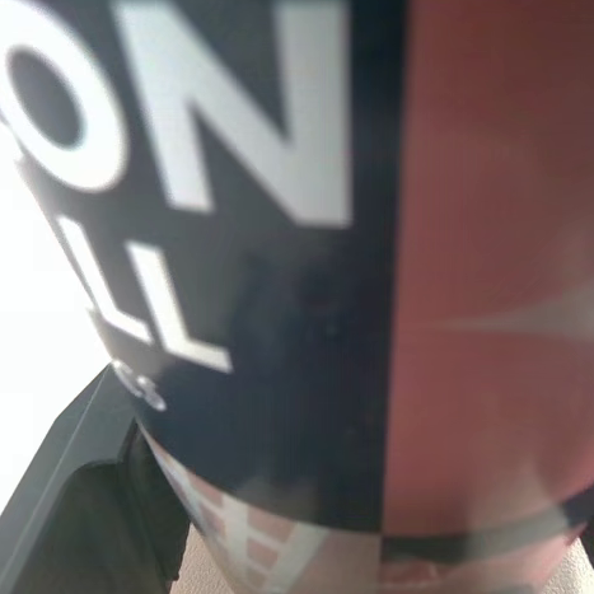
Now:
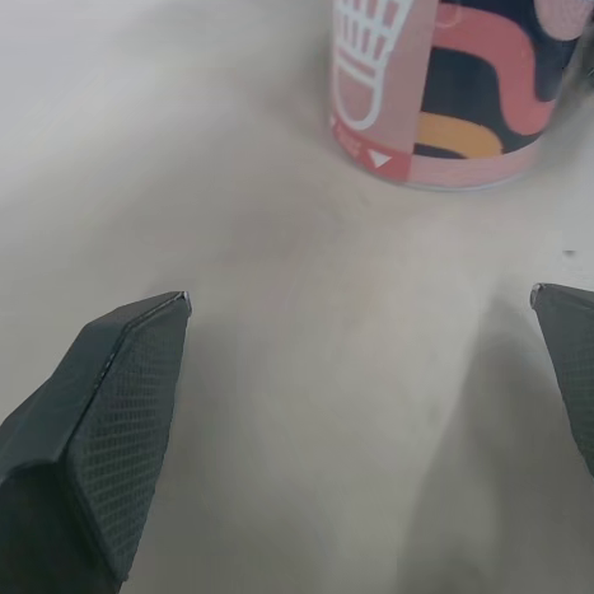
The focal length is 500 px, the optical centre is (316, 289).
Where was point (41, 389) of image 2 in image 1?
on the gripper
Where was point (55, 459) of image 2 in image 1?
on the gripper
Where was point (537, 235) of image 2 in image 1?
out of view
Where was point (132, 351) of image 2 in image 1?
on the gripper
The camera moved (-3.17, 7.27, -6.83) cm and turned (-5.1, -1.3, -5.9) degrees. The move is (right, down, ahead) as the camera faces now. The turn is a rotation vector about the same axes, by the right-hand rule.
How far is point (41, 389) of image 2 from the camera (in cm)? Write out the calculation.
Match in image 1: it moves with the camera, so can't triangulate
Depth by eye ≈ 6.5 cm
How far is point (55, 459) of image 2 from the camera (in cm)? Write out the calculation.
Match in image 1: it moves with the camera, so can't triangulate
Depth by eye ≈ 5.4 cm
